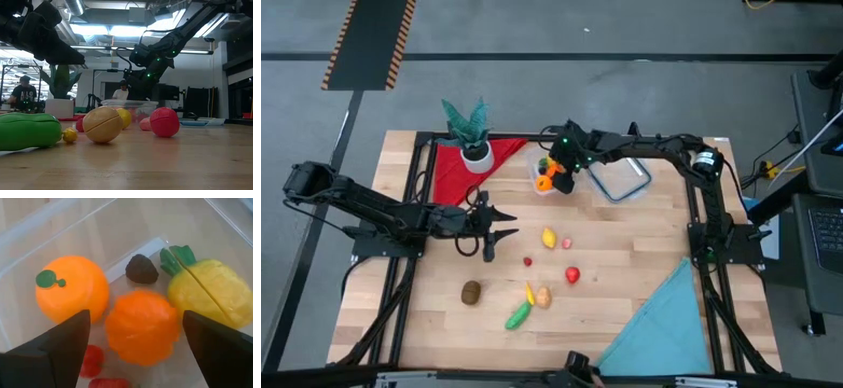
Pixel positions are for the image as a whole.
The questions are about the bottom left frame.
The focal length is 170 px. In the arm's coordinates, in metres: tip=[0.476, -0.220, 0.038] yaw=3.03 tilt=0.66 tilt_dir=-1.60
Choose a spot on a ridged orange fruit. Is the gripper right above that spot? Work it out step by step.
Ridged orange fruit: at (142, 327)
Going straight down, the gripper lands at: (134, 320)
Error right in the image ≈ 0.004 m
Error up in the image ≈ -0.004 m
Image right, in the arm's axes = (cos(yaw), sin(yaw)) = (cos(3.03), sin(3.03)) = (-0.994, 0.111)
Image up, in the arm's axes = (-sin(yaw), cos(yaw)) = (-0.111, -0.994)
Move = error right * image right + error up * image up = 0.004 * (-0.994, 0.111) + (-0.004) * (-0.111, -0.994) = (-0.004, 0.004) m
New position = tip + move = (0.476, -0.220) + (-0.004, 0.004) = (0.472, -0.216) m
Length of the move = sqrt((-0.004)^2 + 0.004^2) = 0.006 m
Lined up (within 0.02 m)? 0.006 < 0.02, so yes
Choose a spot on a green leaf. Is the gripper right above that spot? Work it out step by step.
Green leaf: at (46, 279)
Going straight down, the gripper lands at: (134, 320)
Error right in the image ≈ -0.056 m
Error up in the image ≈ 0.026 m
Image right, in the arm's axes = (cos(yaw), sin(yaw)) = (cos(3.03), sin(3.03)) = (-0.994, 0.111)
Image up, in the arm's axes = (-sin(yaw), cos(yaw)) = (-0.111, -0.994)
Move = error right * image right + error up * image up = -0.056 * (-0.994, 0.111) + 0.026 * (-0.111, -0.994) = (0.053, -0.032) m
New position = tip + move = (0.476, -0.220) + (0.053, -0.032) = (0.529, -0.252) m
Length of the move = sqrt(0.053^2 + (-0.032)^2) = 0.062 m
Lined up (within 0.02 m)? 0.062 >= 0.02, so no
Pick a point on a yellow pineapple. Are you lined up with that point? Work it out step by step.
Yellow pineapple: at (213, 290)
Going straight down, the gripper lands at: (134, 320)
Error right in the image ≈ 0.049 m
Error up in the image ≈ 0.018 m
Image right, in the arm's axes = (cos(yaw), sin(yaw)) = (cos(3.03), sin(3.03)) = (-0.994, 0.111)
Image up, in the arm's axes = (-sin(yaw), cos(yaw)) = (-0.111, -0.994)
Move = error right * image right + error up * image up = 0.049 * (-0.994, 0.111) + 0.018 * (-0.111, -0.994) = (-0.051, -0.012) m
New position = tip + move = (0.476, -0.220) + (-0.051, -0.012) = (0.425, -0.232) m
Length of the move = sqrt((-0.051)^2 + (-0.012)^2) = 0.052 m
Lined up (within 0.02 m)? 0.052 >= 0.02, so no
